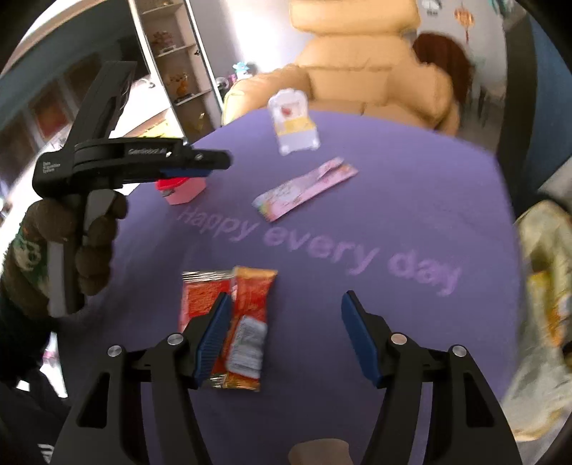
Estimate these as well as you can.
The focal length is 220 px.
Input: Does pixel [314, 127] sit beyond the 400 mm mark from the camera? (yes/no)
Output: no
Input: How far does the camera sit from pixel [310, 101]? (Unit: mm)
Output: The camera is 682 mm from pixel [310, 101].
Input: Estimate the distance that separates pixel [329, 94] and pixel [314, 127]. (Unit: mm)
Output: Approximately 683 mm.
